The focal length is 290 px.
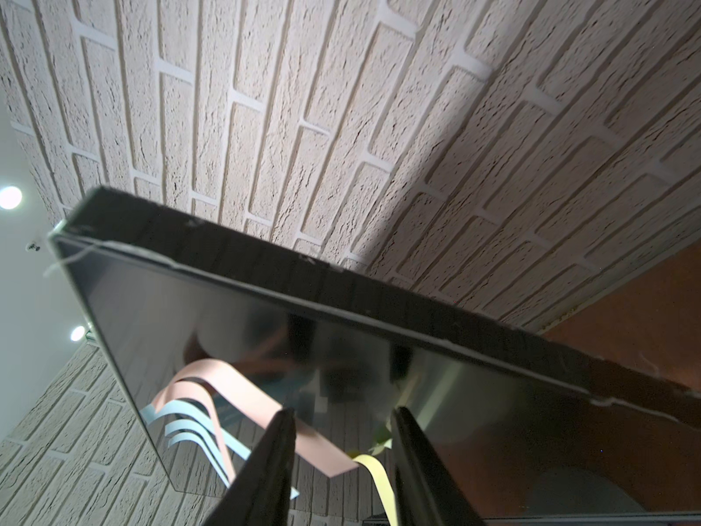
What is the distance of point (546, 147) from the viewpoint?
1.165 ft

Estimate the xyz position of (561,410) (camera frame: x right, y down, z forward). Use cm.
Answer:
(6.5, 4.2, 9.3)

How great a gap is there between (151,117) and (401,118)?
1.110 ft

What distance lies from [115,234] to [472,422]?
12.1 cm

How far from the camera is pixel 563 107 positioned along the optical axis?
326 mm

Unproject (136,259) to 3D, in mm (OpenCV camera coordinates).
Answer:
(-43, -1, 58)

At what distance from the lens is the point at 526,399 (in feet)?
0.293

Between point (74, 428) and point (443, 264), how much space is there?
3.083 ft

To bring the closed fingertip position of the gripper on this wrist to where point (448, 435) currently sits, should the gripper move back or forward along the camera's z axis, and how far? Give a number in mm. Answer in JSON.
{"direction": "forward", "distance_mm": 26}

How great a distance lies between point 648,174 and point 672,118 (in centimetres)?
6.2

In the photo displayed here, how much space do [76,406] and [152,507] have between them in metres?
0.307

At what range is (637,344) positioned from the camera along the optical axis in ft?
1.360

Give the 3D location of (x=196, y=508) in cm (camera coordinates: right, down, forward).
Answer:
(-37.7, 55.6, 71.6)

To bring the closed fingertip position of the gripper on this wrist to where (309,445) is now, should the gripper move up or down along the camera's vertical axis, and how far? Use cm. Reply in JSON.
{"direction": "down", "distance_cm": 2.6}

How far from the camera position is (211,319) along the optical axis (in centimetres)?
7.2

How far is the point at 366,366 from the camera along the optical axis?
8.3cm

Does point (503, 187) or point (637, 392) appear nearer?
point (637, 392)

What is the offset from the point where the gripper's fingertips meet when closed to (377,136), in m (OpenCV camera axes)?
(0.035, -0.199, 0.276)

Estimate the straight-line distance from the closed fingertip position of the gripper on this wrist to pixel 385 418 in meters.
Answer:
0.024

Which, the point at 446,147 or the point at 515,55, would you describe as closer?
the point at 515,55

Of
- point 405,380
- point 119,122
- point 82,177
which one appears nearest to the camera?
point 405,380

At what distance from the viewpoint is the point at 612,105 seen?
1.048 ft

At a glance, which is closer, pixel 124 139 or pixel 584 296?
pixel 124 139

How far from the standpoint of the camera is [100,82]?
1.228ft

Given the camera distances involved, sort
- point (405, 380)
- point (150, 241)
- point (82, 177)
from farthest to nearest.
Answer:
point (82, 177) → point (405, 380) → point (150, 241)

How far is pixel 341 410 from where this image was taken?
11.1 cm

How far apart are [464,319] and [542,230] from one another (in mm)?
427
